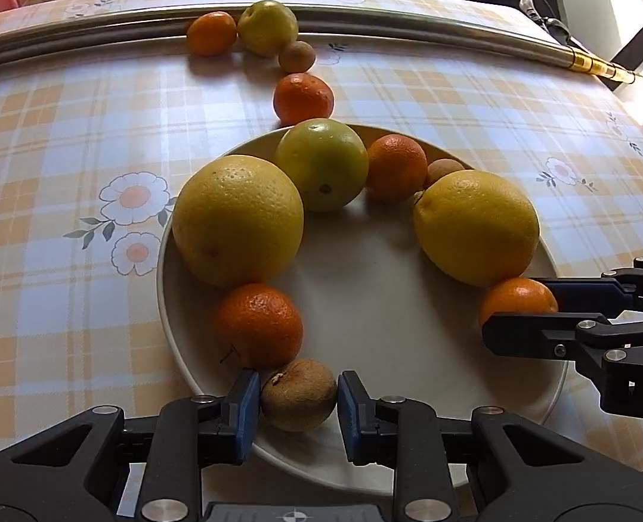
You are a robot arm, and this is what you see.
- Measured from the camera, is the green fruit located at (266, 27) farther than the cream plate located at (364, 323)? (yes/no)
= yes
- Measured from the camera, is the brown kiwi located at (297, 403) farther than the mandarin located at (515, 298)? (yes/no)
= no
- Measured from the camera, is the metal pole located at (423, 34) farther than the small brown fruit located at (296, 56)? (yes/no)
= yes
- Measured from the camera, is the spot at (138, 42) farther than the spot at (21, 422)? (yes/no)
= yes
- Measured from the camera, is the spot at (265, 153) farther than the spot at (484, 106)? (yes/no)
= no
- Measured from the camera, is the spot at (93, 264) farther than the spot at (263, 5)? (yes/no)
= no
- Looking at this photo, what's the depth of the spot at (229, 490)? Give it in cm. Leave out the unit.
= 15.3
